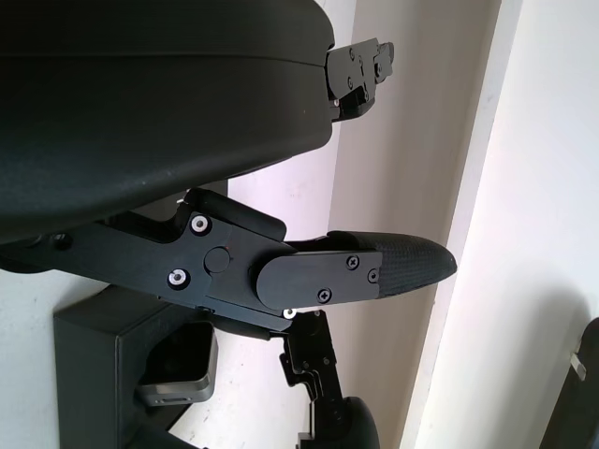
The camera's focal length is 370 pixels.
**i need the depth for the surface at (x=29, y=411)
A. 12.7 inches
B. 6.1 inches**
B

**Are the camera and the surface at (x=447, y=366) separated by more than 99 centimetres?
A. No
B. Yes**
A

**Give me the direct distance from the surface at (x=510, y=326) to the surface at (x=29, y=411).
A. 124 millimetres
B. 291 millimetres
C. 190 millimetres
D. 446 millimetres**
D

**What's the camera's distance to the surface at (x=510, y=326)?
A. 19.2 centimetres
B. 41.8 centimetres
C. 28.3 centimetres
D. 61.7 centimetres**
B

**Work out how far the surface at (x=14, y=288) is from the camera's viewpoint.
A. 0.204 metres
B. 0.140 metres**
B

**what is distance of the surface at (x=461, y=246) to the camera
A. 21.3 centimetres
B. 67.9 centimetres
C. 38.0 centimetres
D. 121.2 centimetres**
C

